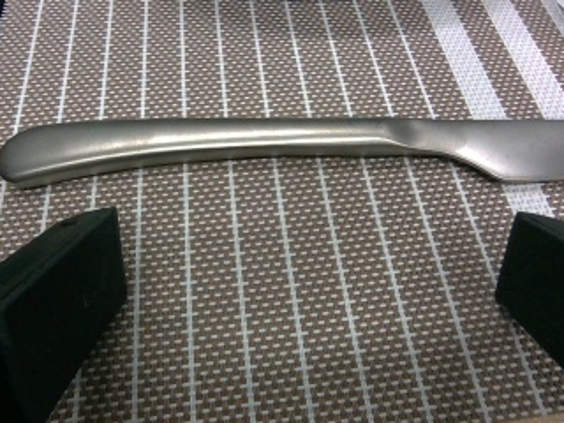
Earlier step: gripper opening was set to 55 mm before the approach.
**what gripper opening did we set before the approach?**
The gripper opening was set to 55 mm.

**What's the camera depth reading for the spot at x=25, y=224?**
0.099 m.

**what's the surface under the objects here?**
It's a woven brown and white mat with pale stripes.

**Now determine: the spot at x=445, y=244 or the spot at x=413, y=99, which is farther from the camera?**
The spot at x=413, y=99.

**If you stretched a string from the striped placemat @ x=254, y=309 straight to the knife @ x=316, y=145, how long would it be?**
0.048 m.

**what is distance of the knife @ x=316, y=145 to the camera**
0.108 m.

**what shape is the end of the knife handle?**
Rounded and smooth

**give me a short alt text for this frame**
A metal knife lies across a woven mat, with dark gripper fingers at either side of the view.

